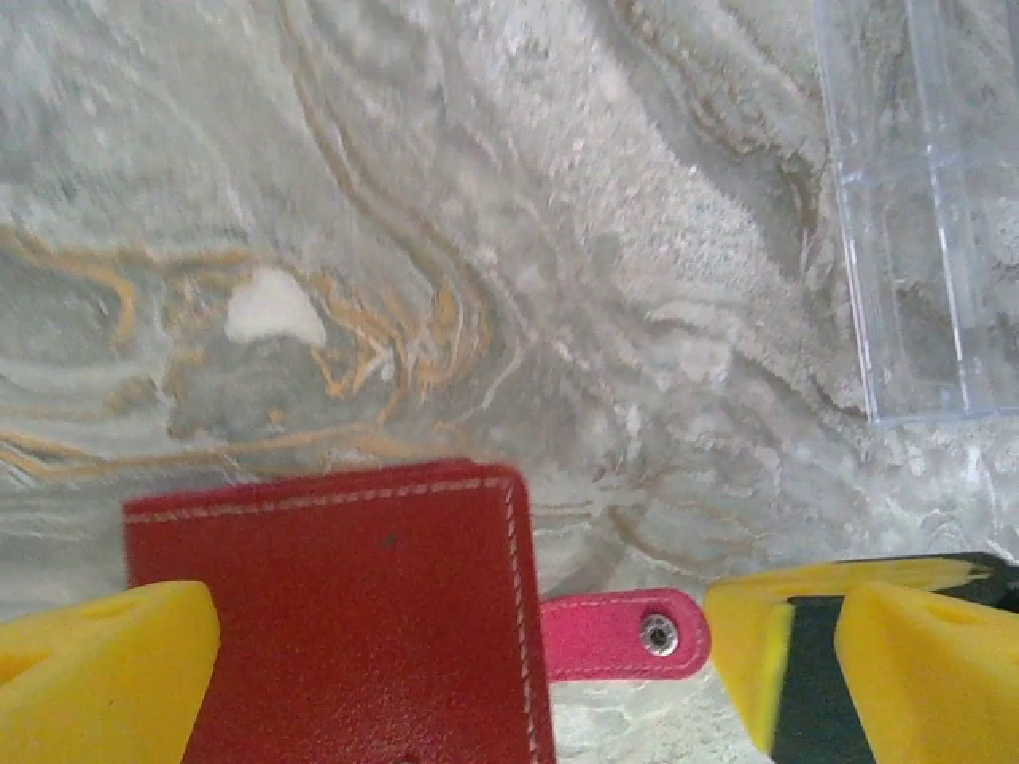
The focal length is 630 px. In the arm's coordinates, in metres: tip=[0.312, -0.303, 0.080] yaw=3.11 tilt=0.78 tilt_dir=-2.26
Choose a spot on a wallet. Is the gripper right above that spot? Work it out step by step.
Wallet: at (390, 637)
Going straight down, the gripper lands at: (442, 586)
Error right in the image ≈ -0.009 m
Error up in the image ≈ -0.008 m
Image right, in the arm's axes = (cos(yaw), sin(yaw)) = (cos(3.11), sin(3.11)) = (-1.000, 0.032)
Image up, in the arm's axes = (-sin(yaw), cos(yaw)) = (-0.032, -1.000)
Move = error right × image right + error up × image up = -0.009 × (-1.000, 0.032) + (-0.008) × (-0.032, -1.000) = (0.009, 0.008) m
Target = tip + move = (0.312, -0.303) + (0.009, 0.008) = (0.321, -0.295) m
Distance to move = √(0.009² + 0.008²) = 0.012 m
Lined up (within 0.02 m)? 0.012 < 0.02, so yes
